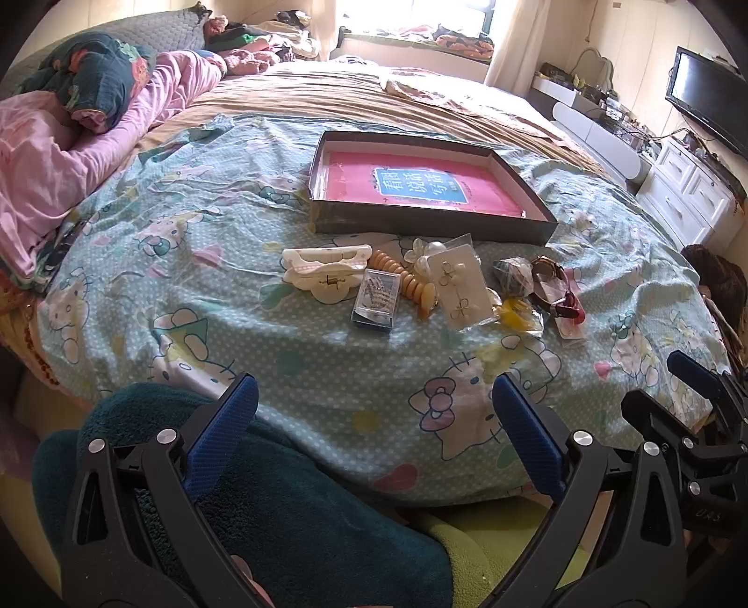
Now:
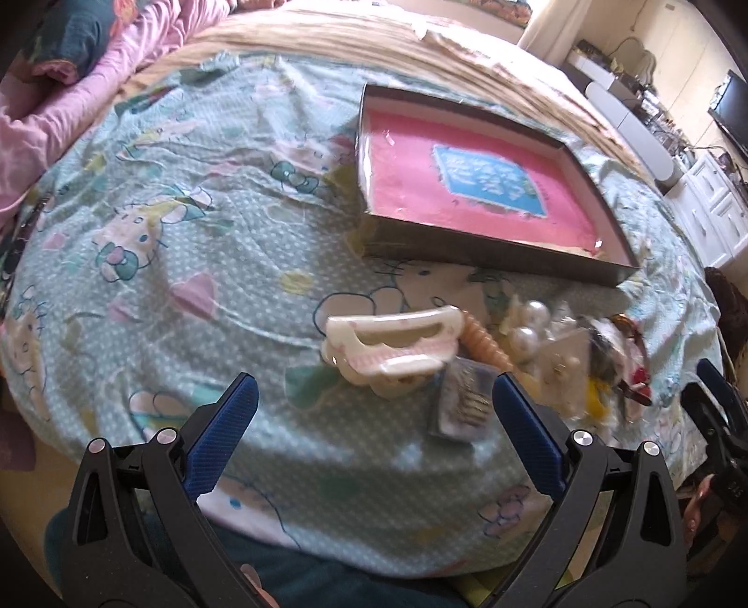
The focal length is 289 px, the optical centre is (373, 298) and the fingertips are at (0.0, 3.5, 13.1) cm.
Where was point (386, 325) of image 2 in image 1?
[318, 251]
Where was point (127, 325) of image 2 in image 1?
[159, 280]
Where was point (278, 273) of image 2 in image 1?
[261, 243]
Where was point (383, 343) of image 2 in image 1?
[317, 260]
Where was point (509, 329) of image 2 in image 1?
[415, 260]
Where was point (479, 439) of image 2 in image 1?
[393, 327]
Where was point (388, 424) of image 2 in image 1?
[324, 318]
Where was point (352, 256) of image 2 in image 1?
[308, 233]
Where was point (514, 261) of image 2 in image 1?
[428, 227]
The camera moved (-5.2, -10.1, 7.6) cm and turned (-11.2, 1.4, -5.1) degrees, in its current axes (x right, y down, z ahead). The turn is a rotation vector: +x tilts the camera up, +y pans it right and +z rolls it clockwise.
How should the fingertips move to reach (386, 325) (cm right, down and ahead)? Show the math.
Match in image 1: (318, 251)
Lens distortion: small
Without the rotation = (318, 251) rotated by (11.2, -1.4, 5.1) degrees = (315, 185)
Parallax in y = 185 - 325 = -140 px
Pixels from centre = 185 - 298 = -113 px
Depth = (focal length × move down - pixels from centre × move ahead) / parallax = (289 × (-10.1) - (-113) × 7.6) / (-140) = (-2918.9 - (-858.8)) / (-140) = -2060.1 / (-140) = 14.7 cm
Right of the camera = (x - centre x) × depth / focal length = (386 - 373) × 14.7 / 289 = 0.7 cm
Down from the camera = (y - centre y) × depth / focal length = (325 - 298) × 14.7 / 289 = 1.4 cm
Offset = (right, down, depth) - fingertips = (0.7, 1.4, 14.7) - (0.0, 3.5, 13.1) = (0.7, -2.1, 1.6) cm
Is that point where the fingertips would close? no
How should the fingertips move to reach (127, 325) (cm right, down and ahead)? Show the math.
Match in image 1: (159, 280)
Lens distortion: too large to triangulate
Depth by eye ≈ 13.6 cm
Right of the camera ≈ -16.0 cm
Down from the camera ≈ 1.7 cm
Offset = (right, down, depth) - fingertips = (-16.0, 1.7, 13.6) - (0.0, 3.5, 13.1) = (-16.0, -1.8, 0.5) cm
Is that point where the fingertips would close? no
